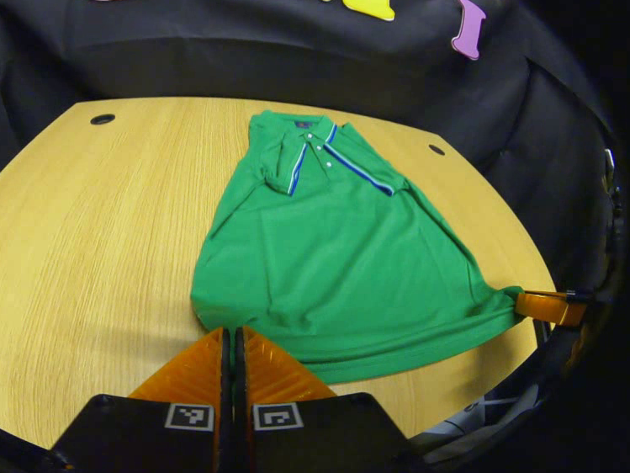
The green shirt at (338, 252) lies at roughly 285 millimetres from the camera.
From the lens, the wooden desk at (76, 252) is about 185 millimetres away.
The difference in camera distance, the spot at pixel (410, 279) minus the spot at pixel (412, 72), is -284 millimetres.
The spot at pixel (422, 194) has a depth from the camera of 401 millimetres.
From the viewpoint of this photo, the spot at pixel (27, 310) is 124 millimetres away.
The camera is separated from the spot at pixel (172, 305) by 194 millimetres.
